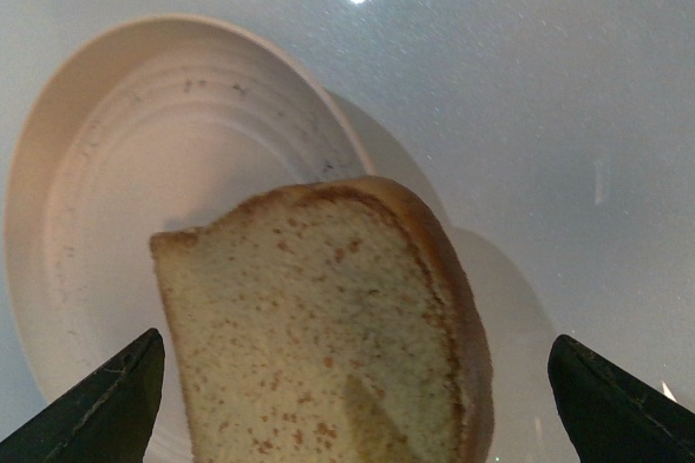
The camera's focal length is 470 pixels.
To center the bread at column 318, row 369 on the tool axis, the gripper moves 0.8 centimetres left and 3.7 centimetres down.
Depth-wise, along the approach, the bread at column 318, row 369 lies in front of the fingers by 3.1 centimetres.
Compared with the jaws, the plate at column 116, row 192 is off to the left.
Projected onto the approach axis, the distance from the fingertips to the plate at column 116, row 192 comes to 13.9 centimetres.
